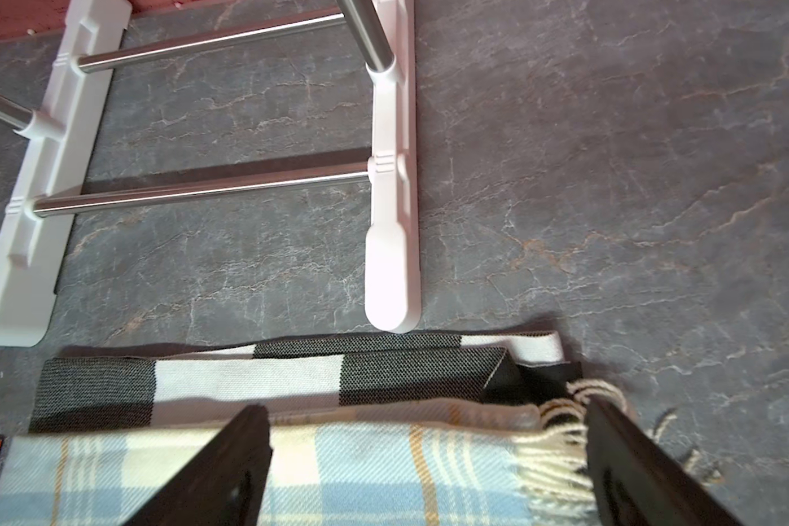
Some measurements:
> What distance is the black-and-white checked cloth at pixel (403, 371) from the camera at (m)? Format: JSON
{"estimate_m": 0.283}
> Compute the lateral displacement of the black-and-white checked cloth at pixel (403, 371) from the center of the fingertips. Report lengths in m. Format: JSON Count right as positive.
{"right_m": -0.016}
